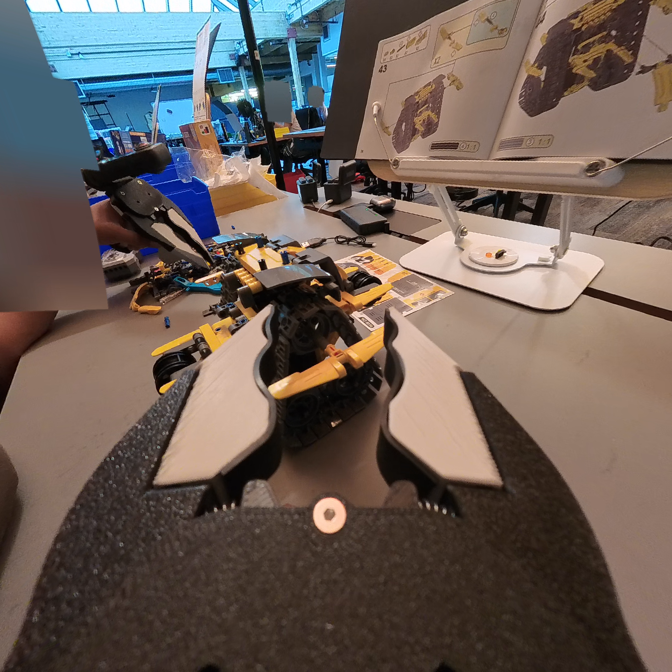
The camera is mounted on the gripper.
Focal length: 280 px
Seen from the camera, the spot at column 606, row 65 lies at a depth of 201 mm.
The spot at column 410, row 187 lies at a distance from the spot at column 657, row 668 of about 2224 mm.
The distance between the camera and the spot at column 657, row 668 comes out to 120 mm.
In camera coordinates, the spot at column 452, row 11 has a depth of 275 mm.
